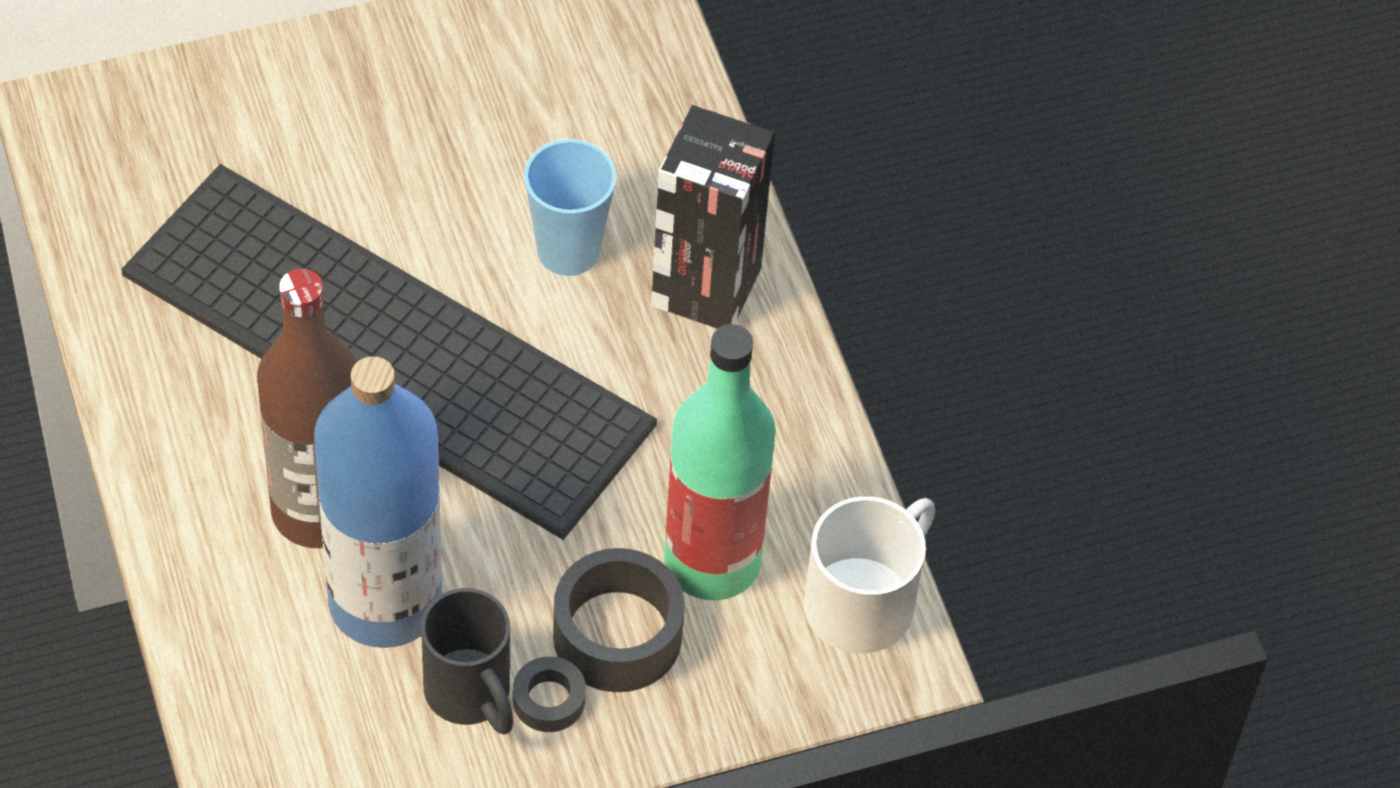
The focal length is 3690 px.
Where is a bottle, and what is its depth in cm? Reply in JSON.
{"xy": [379, 507], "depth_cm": 263.6}
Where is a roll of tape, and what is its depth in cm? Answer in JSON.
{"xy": [555, 674], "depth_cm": 278.6}
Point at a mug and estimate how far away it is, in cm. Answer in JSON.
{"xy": [467, 659], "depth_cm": 280.0}
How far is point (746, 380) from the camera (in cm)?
263.7
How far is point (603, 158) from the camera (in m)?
2.945
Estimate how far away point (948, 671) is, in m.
2.817
